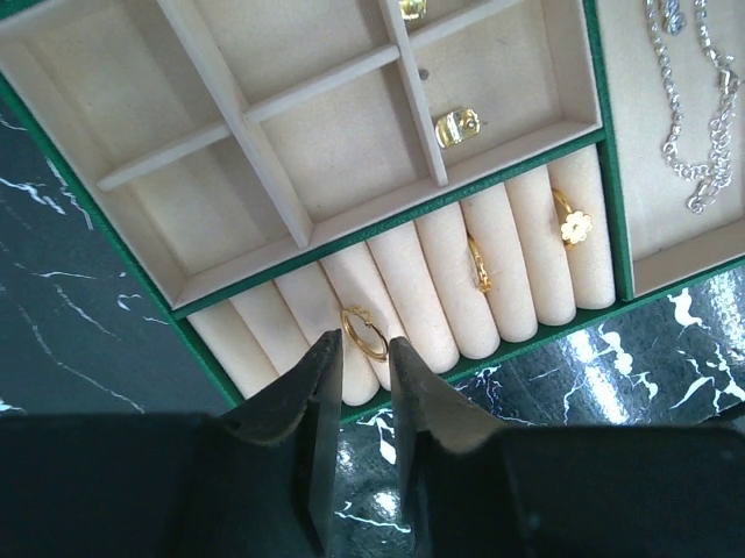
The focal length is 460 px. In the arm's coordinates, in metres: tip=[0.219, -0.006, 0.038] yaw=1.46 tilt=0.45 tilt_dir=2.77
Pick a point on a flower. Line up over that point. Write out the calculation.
Flower: pixel (577, 223)
Where the gripper would land: (365, 325)
Error right in the image ≈ 0.067 m
Error up in the image ≈ 0.038 m
Image right, in the arm's axes = (cos(yaw), sin(yaw)) = (cos(1.46), sin(1.46)) = (0.111, 0.994)
Image up, in the arm's axes = (-sin(yaw), cos(yaw)) = (-0.994, 0.111)
Move = error right · image right + error up · image up = 0.067 · (0.111, 0.994) + 0.038 · (-0.994, 0.111) = (-0.030, 0.071) m
Target = tip + move = (0.219, -0.006) + (-0.030, 0.071) = (0.189, 0.065) m
Length of the move = √((-0.030)² + 0.071²) = 0.077 m
Lined up to begin with (within 0.02 m)? 0.077 ≥ 0.02, so no
